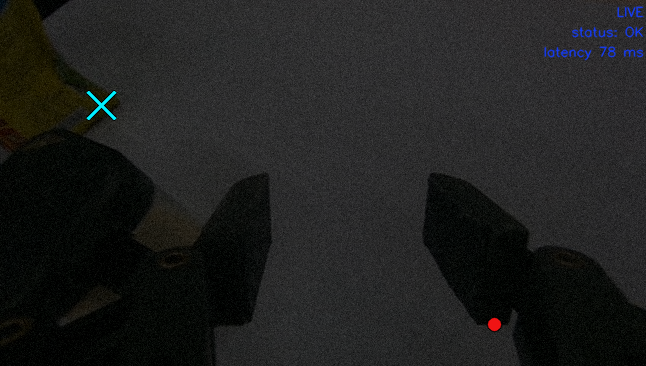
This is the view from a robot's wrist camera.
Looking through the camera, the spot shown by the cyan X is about 11.6 inches away.
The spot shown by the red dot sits 2.9 inches from the camera.
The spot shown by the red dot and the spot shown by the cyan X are 13.3 inches apart.
